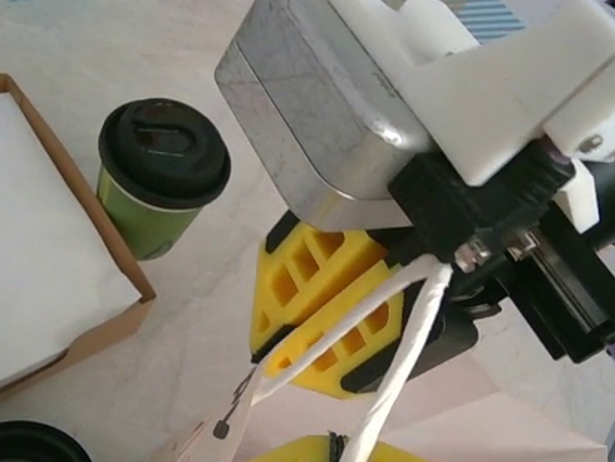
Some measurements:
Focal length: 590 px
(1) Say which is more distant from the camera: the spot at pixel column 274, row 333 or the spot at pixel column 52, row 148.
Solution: the spot at pixel column 52, row 148
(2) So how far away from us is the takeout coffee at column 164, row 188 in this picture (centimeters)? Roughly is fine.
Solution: 38 cm
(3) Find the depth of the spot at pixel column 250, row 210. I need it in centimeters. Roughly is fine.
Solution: 56 cm
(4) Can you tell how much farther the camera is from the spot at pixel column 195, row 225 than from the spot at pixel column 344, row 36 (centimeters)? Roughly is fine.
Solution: 42 cm
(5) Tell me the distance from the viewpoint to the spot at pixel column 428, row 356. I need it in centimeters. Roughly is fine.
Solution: 17 cm
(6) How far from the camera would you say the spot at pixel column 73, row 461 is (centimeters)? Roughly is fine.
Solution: 35 cm
